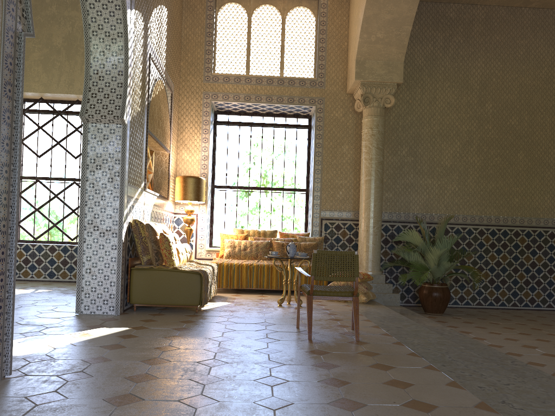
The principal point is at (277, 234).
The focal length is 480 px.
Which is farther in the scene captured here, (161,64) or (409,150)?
(409,150)

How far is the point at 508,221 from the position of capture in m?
13.2

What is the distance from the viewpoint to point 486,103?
13.2m

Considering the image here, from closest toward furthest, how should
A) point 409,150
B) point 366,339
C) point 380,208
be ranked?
point 366,339 → point 380,208 → point 409,150

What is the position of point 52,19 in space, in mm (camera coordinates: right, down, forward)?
(-5957, -5691, 12694)

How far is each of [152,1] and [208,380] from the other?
7.90 metres

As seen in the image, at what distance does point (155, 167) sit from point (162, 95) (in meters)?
1.66

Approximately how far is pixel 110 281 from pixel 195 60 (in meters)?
7.45

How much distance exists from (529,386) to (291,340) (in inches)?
110

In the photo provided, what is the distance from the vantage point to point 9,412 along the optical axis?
3.47 metres

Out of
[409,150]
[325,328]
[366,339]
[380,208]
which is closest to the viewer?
[366,339]

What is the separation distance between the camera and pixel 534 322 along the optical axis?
1102 centimetres

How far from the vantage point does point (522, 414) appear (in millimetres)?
3830

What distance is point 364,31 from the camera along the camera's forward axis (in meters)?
11.5

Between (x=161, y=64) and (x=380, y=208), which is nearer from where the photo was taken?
(x=161, y=64)

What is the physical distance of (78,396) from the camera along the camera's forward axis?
3.87 meters

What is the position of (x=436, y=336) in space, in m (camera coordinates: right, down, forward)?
(2.32, 1.48, 7.02)

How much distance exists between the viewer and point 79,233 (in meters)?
7.73

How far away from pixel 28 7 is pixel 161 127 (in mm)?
6170

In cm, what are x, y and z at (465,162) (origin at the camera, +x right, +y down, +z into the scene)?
(515, -199, 1313)

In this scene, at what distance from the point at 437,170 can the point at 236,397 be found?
10742 mm

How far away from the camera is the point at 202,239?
12.8m

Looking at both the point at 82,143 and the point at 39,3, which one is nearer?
the point at 82,143
